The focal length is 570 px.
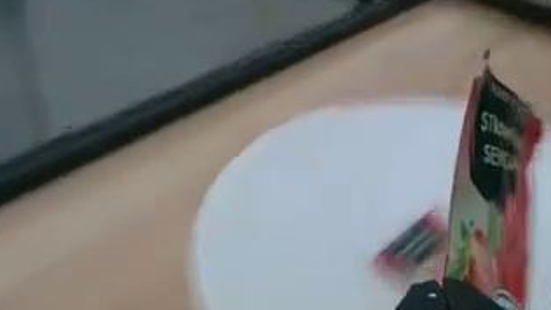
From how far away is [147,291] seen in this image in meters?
0.347

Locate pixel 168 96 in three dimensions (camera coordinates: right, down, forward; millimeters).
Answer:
(-88, -48, 510)

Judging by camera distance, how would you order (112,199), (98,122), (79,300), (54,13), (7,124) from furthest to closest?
(54,13) > (7,124) > (98,122) > (112,199) > (79,300)

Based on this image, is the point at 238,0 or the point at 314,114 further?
the point at 238,0

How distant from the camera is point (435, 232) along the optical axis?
38.2cm

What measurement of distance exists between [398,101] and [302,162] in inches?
5.58

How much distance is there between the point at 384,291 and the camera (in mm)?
340

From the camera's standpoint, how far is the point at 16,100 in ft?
7.438

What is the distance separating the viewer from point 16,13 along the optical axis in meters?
2.887

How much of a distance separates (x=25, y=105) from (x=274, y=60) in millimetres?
1888

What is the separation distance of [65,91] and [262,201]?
209.0 cm

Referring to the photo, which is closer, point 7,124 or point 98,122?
point 98,122

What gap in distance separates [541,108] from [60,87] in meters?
2.110

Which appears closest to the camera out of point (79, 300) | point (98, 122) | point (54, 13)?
point (79, 300)

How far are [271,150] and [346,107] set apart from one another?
100 mm

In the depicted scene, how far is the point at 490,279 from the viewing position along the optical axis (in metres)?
0.119

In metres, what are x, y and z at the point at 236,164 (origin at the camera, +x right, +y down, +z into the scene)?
(-0.028, 0.008, 0.446)

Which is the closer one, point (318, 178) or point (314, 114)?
point (318, 178)

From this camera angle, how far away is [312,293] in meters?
0.341

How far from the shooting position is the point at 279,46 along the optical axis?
1.987 ft

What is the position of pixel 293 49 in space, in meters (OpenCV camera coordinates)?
(0.022, -0.108, 0.600)

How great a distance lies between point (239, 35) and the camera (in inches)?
109.88

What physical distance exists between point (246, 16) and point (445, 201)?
8.726ft
